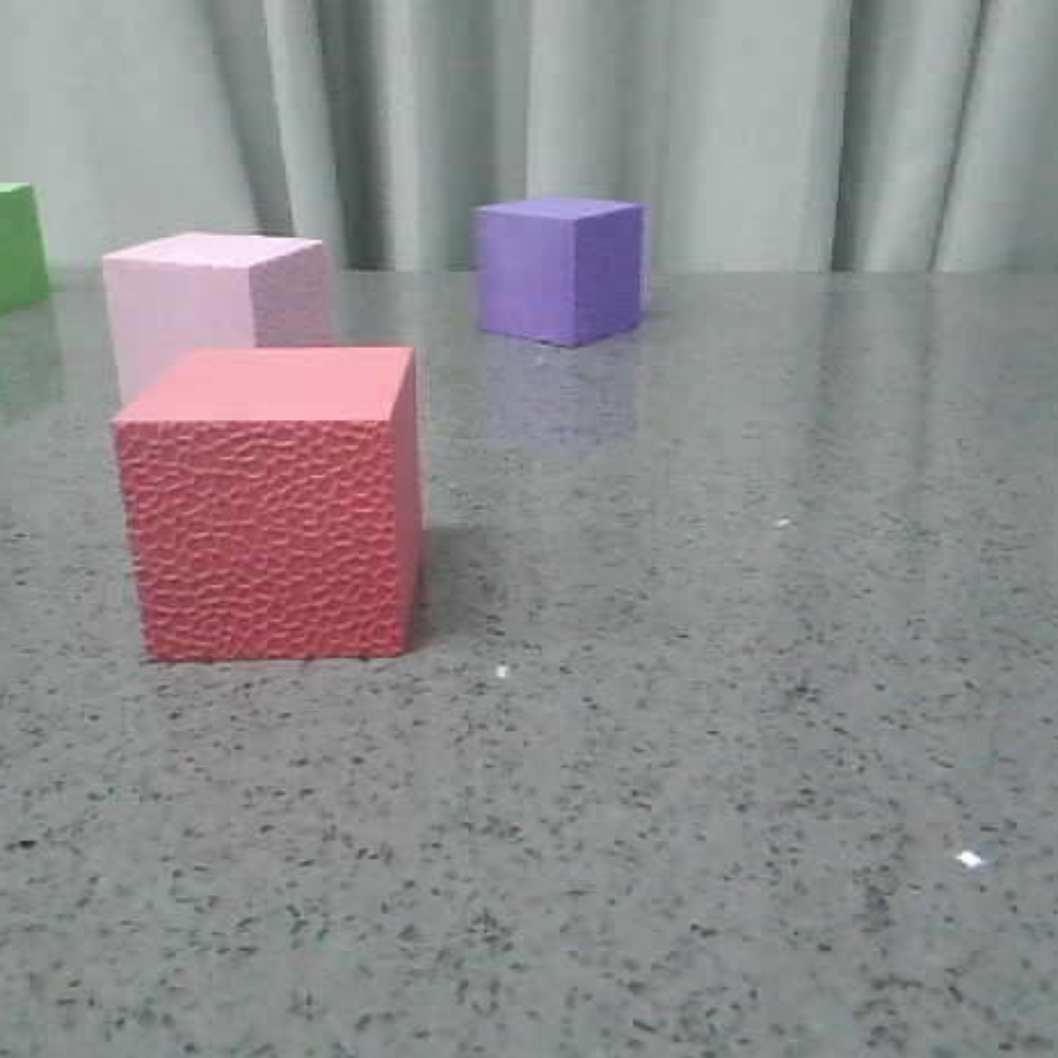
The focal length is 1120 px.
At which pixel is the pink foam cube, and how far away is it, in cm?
(199, 291), 40.9 cm
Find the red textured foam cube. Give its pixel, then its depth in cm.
(275, 494), 24.9 cm
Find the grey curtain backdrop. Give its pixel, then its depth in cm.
(748, 135), 67.6 cm
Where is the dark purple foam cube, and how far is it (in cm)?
(567, 273), 51.8 cm
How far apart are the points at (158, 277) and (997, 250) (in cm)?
51.3
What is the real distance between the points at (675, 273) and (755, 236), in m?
0.065
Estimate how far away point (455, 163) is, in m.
0.711
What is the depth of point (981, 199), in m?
0.683
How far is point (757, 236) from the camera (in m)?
0.691
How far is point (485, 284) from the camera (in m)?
0.547
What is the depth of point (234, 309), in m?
0.407
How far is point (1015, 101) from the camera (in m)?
0.662
